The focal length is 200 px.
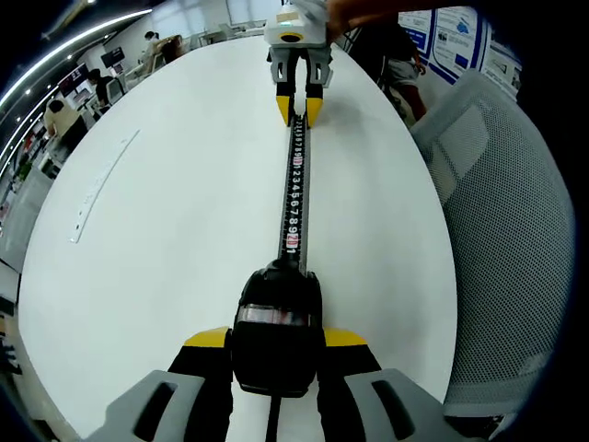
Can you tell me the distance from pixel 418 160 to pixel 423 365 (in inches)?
10.64

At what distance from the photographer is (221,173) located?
0.760 feet

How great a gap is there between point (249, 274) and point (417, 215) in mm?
198

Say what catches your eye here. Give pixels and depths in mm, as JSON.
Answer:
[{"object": "tape measure", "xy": [278, 322], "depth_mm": 84}]

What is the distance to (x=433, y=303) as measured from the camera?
0.15 meters

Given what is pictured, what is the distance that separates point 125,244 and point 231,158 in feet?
0.62

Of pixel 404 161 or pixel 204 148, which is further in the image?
pixel 204 148

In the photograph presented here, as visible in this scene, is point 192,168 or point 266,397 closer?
point 266,397

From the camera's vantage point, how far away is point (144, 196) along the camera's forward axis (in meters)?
0.23

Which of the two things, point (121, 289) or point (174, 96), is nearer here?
point (121, 289)

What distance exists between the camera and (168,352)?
14.5 centimetres

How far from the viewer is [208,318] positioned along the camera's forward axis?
0.526 ft

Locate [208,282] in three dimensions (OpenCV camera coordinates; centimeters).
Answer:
(-7.3, 4.6, 17.5)

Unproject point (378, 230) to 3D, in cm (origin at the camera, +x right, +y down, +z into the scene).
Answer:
(9.8, -0.4, 18.7)

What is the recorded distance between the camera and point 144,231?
0.20 m

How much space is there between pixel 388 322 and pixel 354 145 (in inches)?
8.86

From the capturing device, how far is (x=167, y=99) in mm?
393

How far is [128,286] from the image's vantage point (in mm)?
174
